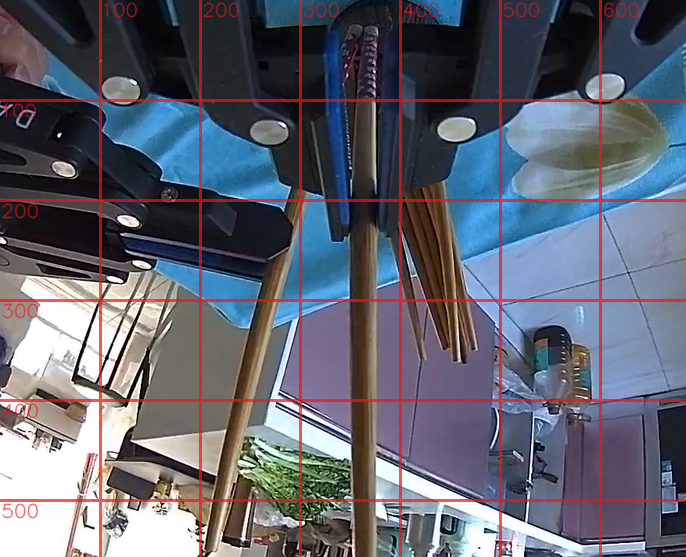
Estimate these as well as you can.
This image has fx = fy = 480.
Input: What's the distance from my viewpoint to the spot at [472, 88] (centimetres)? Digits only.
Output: 7.1
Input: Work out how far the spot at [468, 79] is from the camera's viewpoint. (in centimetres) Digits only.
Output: 7.2
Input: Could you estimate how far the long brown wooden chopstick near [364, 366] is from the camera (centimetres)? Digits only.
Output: 11.7
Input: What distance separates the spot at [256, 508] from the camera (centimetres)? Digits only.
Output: 117.5
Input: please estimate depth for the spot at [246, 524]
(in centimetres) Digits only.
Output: 112.5
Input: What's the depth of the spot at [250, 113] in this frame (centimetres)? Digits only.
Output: 7.7
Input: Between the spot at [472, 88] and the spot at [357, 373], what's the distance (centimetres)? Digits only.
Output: 7.3
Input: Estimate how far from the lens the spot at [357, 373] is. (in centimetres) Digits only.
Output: 11.7
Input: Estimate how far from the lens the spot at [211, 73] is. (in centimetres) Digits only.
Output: 6.8
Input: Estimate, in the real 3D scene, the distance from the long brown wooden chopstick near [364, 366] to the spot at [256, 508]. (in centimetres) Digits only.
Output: 123.4
